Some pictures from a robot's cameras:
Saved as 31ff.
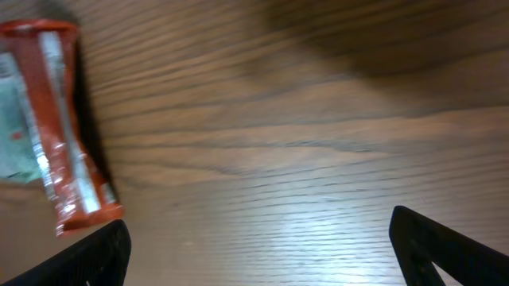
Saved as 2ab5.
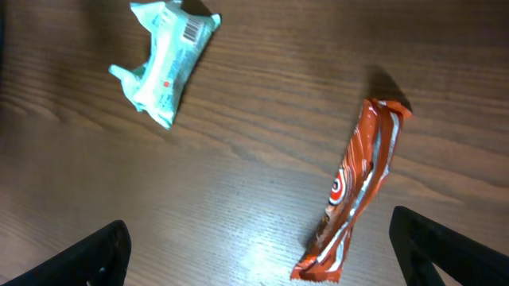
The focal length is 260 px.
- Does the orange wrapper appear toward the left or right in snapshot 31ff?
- Left.
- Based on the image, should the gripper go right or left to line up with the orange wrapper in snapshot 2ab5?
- Right.
